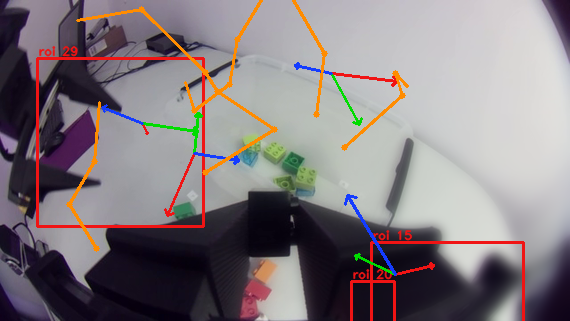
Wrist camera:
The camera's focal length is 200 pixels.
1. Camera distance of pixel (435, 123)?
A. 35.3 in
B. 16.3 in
B
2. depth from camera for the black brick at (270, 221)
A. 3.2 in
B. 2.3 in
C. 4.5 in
A
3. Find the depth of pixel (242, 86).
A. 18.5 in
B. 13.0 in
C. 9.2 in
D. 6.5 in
B
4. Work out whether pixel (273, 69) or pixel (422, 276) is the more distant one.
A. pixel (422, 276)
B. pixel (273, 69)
B
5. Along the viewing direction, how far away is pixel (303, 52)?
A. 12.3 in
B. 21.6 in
B
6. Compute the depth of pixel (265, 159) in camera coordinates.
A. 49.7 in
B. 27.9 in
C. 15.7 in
C
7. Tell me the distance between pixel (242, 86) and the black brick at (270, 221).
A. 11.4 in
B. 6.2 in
A
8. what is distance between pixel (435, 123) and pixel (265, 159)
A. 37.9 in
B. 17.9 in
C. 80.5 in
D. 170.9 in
B
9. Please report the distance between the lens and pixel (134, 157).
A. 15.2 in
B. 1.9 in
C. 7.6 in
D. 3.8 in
A
